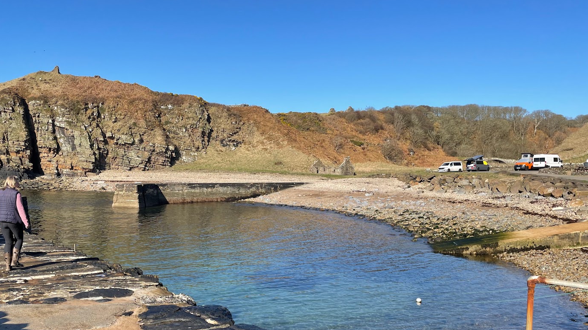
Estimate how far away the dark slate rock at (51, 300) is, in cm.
648.4
